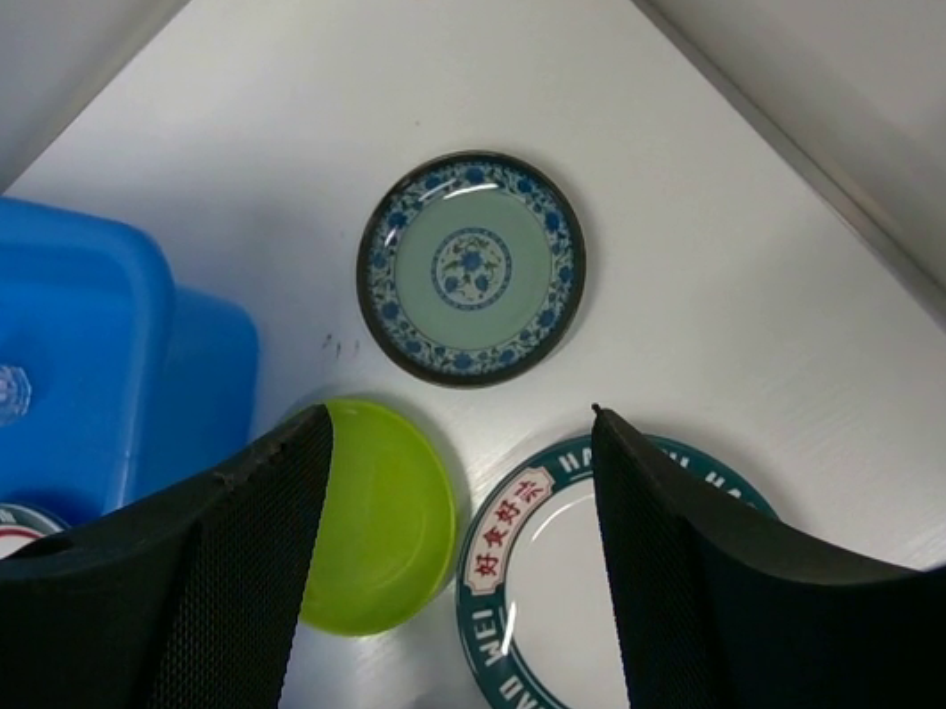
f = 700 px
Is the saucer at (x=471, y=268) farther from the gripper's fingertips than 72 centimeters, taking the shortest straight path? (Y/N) N
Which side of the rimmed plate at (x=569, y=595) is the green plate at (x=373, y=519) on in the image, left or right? left
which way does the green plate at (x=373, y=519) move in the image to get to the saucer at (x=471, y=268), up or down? up
